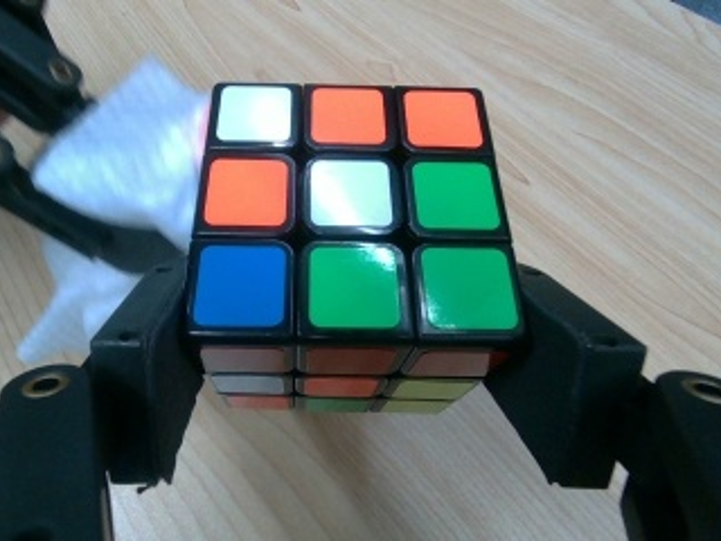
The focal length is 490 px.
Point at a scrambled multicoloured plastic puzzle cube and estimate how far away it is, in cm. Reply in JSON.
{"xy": [354, 309], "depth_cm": 6.9}
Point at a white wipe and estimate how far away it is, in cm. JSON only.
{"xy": [118, 163], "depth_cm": 10.0}
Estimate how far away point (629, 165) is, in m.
0.234
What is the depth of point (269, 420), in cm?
17.2
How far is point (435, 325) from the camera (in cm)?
6.8
